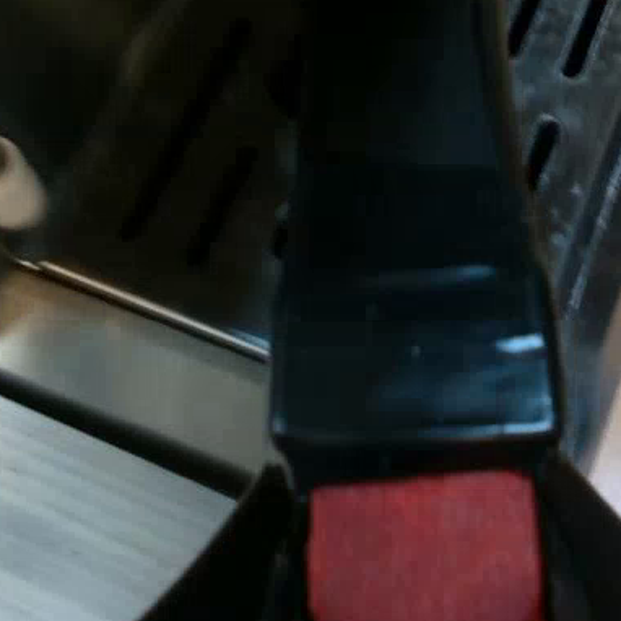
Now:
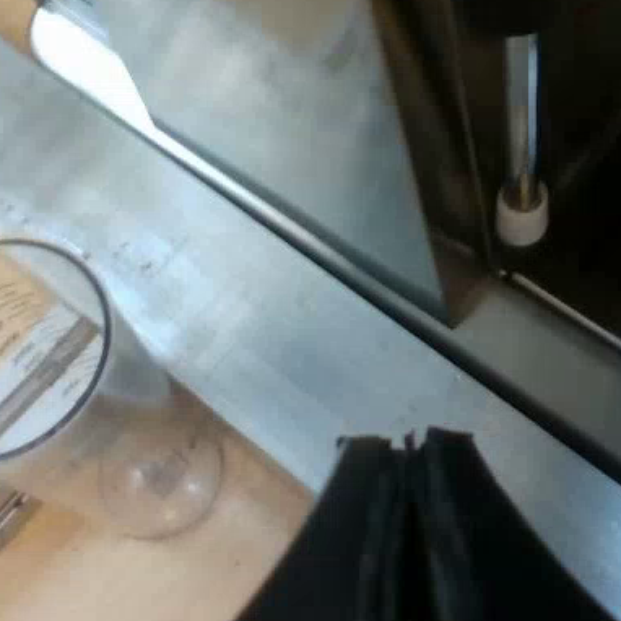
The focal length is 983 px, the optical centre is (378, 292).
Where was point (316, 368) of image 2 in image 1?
out of view
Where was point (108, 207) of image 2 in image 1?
out of view
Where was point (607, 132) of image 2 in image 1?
[133, 73]
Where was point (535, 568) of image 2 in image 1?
on the gripper
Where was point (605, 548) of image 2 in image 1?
hidden
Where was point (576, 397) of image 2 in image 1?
[146, 392]
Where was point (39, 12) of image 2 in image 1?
out of view
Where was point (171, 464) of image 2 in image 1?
out of view
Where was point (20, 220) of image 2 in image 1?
out of view
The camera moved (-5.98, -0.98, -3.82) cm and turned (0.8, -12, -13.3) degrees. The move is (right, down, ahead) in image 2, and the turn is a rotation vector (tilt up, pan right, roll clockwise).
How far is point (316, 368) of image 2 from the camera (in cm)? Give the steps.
Same point in image 1: out of view, so can't triangulate
Depth ≈ 26.7 cm
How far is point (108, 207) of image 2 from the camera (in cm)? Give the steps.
Same point in image 1: out of view, so can't triangulate
Depth ≈ 29.5 cm
